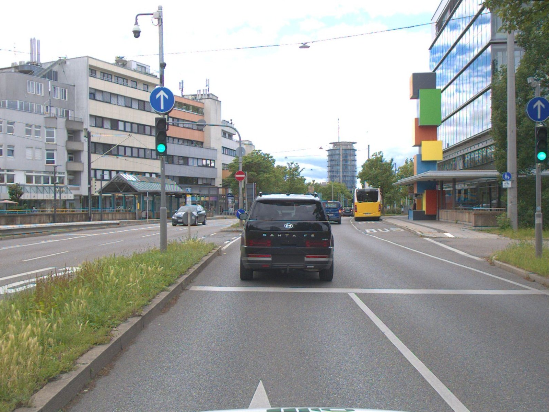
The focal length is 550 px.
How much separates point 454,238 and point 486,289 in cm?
1583

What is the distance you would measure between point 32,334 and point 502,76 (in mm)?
32966

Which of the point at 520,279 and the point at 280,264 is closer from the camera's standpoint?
the point at 280,264

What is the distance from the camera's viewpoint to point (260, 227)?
32.6 feet

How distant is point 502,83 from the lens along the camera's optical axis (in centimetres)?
3116

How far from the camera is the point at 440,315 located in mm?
7787

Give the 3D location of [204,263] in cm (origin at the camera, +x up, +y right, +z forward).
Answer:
(-130, -165, 1311)

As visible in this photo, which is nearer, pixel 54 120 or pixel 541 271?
pixel 541 271

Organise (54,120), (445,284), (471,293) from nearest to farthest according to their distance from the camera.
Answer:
1. (471,293)
2. (445,284)
3. (54,120)

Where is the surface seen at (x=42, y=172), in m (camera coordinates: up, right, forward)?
(4.42, -31.72, 76.05)

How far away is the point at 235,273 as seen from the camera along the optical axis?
12.6m

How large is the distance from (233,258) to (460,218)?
87.9 ft

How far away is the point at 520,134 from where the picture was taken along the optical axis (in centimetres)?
3015

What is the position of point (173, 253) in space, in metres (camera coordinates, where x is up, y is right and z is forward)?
(-1.07, -2.39, 13.13)

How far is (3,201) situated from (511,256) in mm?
70916

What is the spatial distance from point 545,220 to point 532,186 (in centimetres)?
203

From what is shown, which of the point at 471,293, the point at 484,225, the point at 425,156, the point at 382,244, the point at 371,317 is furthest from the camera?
the point at 425,156

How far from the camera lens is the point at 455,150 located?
57.5 metres

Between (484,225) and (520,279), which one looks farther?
(484,225)

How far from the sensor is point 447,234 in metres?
27.1

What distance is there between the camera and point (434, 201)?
47250 mm

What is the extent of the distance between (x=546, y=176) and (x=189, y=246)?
1061 inches

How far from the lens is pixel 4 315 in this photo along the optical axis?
206 inches
